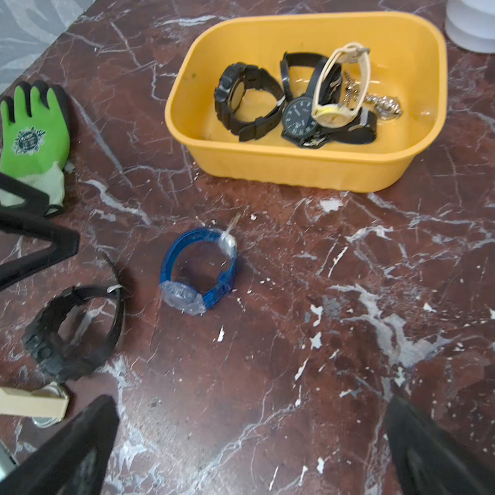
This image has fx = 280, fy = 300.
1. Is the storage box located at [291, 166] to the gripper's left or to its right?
Right.
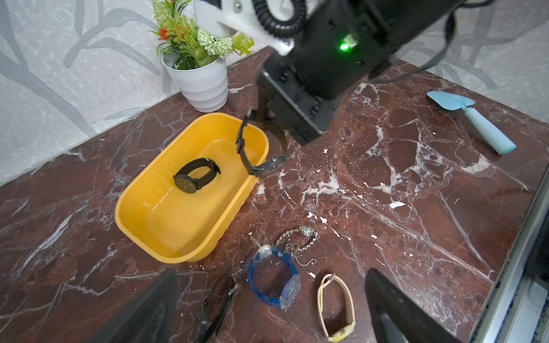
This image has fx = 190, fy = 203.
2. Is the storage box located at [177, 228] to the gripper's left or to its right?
Left.
